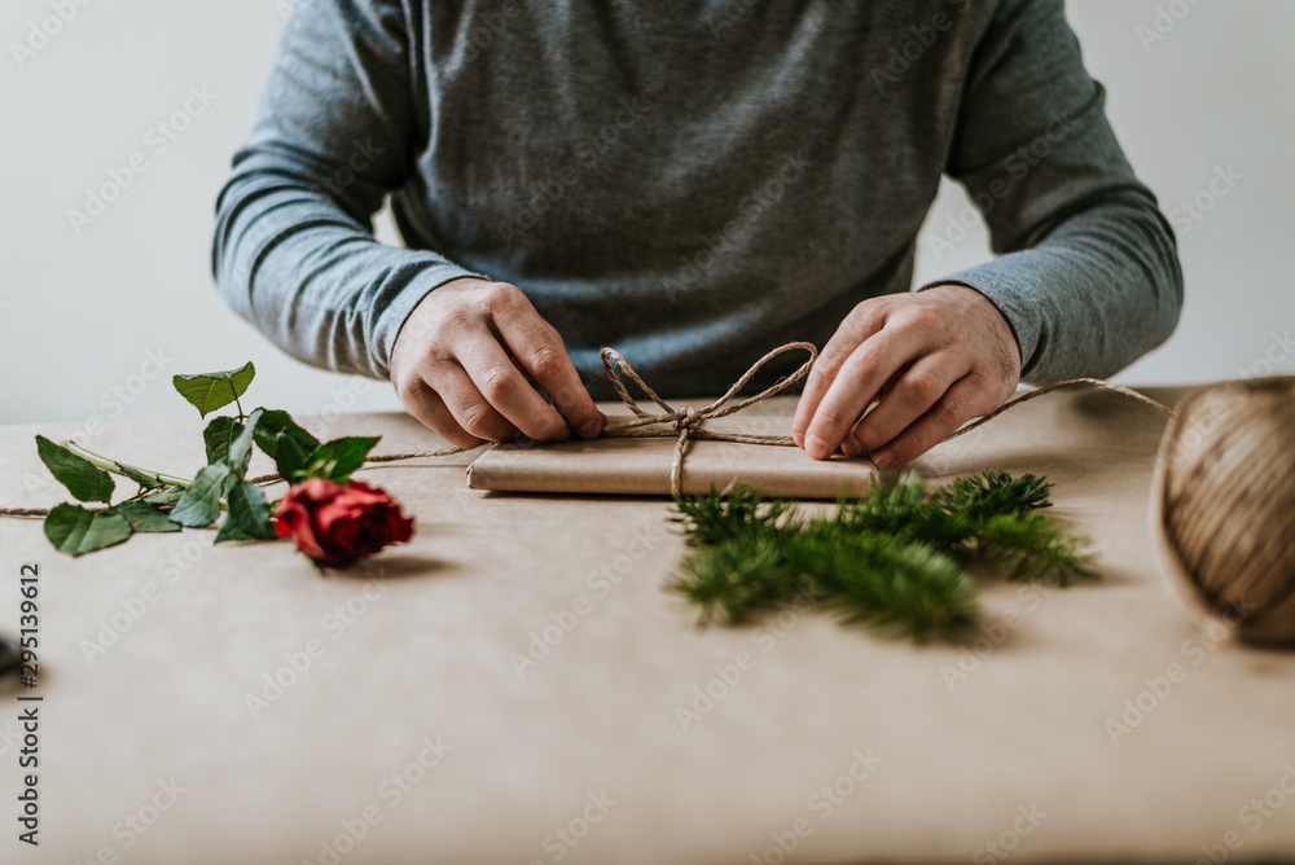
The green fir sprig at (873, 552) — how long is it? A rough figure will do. 8 inches.
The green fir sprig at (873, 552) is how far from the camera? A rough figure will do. 21 inches.
